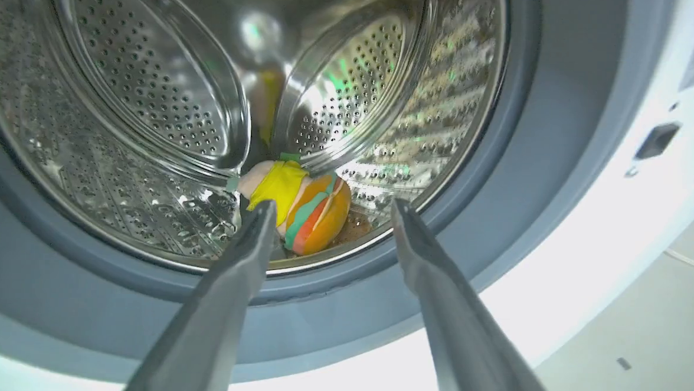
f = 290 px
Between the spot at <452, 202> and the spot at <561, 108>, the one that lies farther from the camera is the spot at <452, 202>.
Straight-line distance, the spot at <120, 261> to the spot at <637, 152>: 316 mm.
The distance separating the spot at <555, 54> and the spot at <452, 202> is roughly 135 mm.
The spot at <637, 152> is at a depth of 158 mm.
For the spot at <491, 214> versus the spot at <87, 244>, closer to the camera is the spot at <87, 244>.
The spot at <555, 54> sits 172 mm from the camera.
